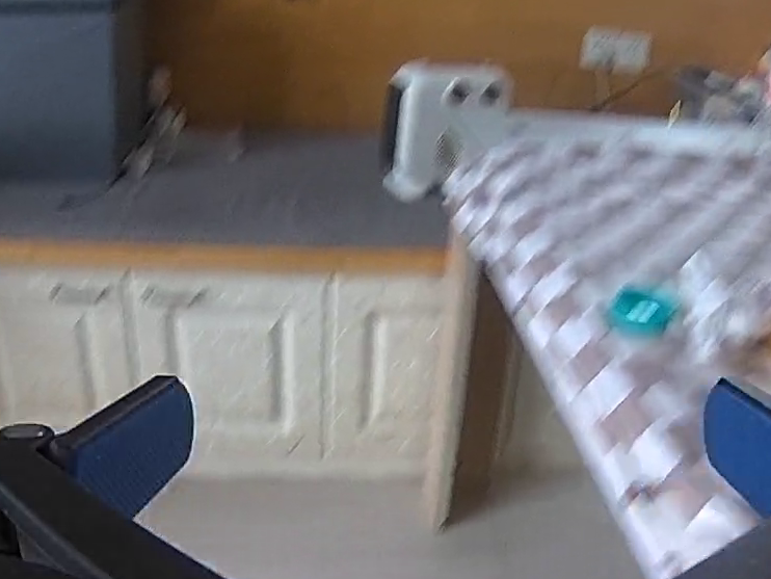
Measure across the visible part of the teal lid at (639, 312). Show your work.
Real span: about 5.8 cm
Edges: (605, 312), (679, 312)
Span in pixels = 679 - 605 = 74 px
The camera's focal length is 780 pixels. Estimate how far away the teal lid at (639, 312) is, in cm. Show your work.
Depth = focal length * real span / span in pixels = 780 * 5.8 / 74 = 61.1 cm
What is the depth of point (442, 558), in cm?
122.8
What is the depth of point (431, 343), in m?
1.325
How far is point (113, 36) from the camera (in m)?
1.235
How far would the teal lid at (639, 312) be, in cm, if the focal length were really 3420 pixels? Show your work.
Depth = focal length * real span / span in pixels = 3420 * 5.8 / 74 = 268.1 cm
